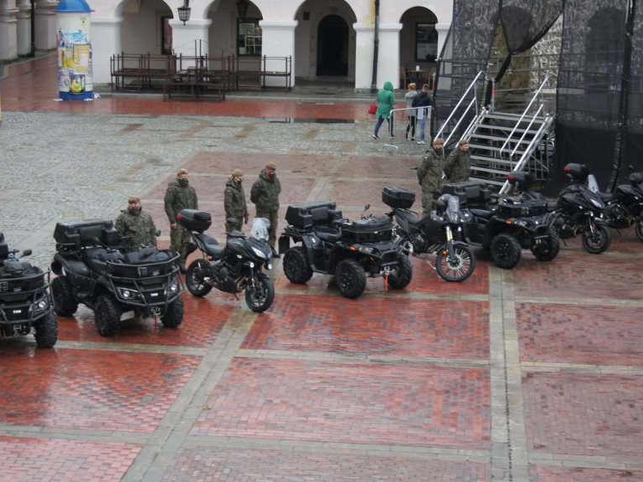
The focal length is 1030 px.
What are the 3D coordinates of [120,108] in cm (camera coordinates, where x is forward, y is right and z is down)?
(3105, -606, -399)

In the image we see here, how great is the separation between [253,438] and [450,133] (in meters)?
14.7

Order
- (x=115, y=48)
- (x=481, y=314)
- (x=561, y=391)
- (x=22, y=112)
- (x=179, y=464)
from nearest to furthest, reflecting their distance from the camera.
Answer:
(x=179, y=464) → (x=561, y=391) → (x=481, y=314) → (x=22, y=112) → (x=115, y=48)

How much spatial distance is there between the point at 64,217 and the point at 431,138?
994cm

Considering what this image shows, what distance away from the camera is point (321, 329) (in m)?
12.5

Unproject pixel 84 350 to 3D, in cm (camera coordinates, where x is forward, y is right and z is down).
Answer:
(1164, -267, 123)

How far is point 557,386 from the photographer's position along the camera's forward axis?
10.8m

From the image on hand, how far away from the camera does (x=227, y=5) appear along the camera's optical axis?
126ft

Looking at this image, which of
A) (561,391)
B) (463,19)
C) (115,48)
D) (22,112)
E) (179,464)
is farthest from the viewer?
(115,48)

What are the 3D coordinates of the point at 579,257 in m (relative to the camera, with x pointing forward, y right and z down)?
(15.88, 3.96, 0.25)

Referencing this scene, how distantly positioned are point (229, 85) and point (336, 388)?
25.7m

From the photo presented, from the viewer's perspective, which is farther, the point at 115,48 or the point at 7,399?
the point at 115,48

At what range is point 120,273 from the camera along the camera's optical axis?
1186cm

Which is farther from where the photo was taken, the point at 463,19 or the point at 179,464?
the point at 463,19

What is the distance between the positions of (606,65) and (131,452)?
1353cm

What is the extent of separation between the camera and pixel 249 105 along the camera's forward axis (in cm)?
3223

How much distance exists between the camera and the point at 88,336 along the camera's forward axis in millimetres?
12088

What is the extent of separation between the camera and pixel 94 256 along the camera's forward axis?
41.3 ft

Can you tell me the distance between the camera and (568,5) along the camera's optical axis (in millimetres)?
20255

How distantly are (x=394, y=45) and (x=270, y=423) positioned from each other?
26.2 meters

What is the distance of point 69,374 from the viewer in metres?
10.9

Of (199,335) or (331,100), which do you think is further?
(331,100)

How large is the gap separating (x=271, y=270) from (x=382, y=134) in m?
12.9
